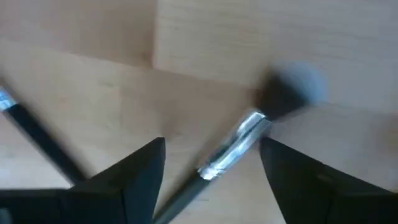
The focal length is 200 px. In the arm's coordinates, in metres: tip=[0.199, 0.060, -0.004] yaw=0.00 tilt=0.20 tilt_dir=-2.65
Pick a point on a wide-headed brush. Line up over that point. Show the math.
Wide-headed brush: at (239, 146)
Where the gripper would land: (218, 145)
Offset right in the image ≈ 0.012 m
Offset up in the image ≈ 0.001 m
Image right, in the arm's axes = (cos(yaw), sin(yaw)) = (cos(0.00), sin(0.00)) = (1.000, 0.000)
Image up, in the arm's axes = (-sin(yaw), cos(yaw)) = (0.000, 1.000)
Move = offset right × image right + offset up × image up = 0.012 × (1.000, 0.000) + 0.001 × (0.000, 1.000) = (0.012, 0.001) m
Target = tip + move = (0.199, 0.060) + (0.012, 0.001) = (0.211, 0.061) m
Length of the move = √(0.012² + 0.001²) = 0.012 m
Already lined up (within 0.02 m)? 0.012 < 0.02, so yes
